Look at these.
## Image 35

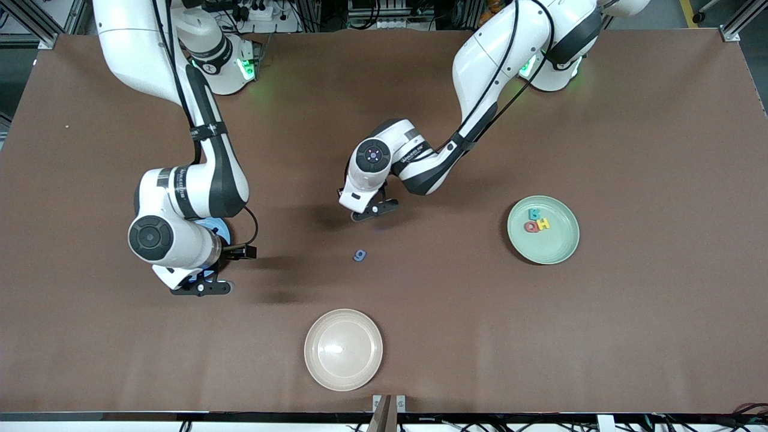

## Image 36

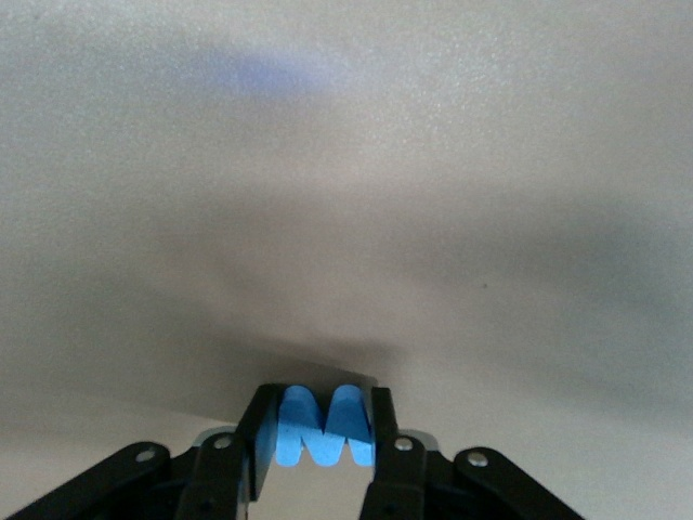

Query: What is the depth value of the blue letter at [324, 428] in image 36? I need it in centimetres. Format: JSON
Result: {"estimate_cm": 15}
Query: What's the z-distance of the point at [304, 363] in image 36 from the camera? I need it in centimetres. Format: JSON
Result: {"estimate_cm": 15}
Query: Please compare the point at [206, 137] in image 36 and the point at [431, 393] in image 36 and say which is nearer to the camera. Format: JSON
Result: {"estimate": "point at [206, 137] in image 36"}
